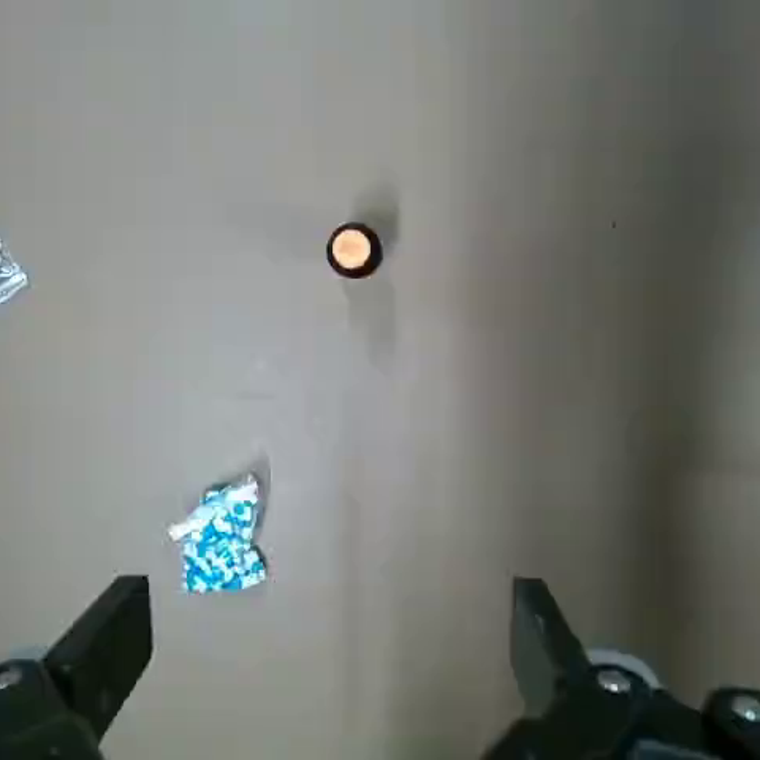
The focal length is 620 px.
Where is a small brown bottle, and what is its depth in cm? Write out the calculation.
Pixel: (353, 250)
Edges: (326, 250), (382, 250)
Size in the image = 382 - 326 = 56 px
Actual size ≈ 4.6 cm
Distance = focal length * actual size / size in the image = 620 * 4.6 / 56 = 50.9 cm
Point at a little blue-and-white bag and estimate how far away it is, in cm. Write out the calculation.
Pixel: (225, 539)
Edges: (213, 486), (221, 589)
Size in the image = sqrt((221 - 213)^2 + (589 - 486)^2) = 103 px
Actual size ≈ 10.5 cm
Distance = focal length * actual size / size in the image = 620 * 10.5 / 103 = 63.2 cm
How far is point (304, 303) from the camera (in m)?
0.580
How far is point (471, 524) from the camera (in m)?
0.614
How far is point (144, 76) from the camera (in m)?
0.549
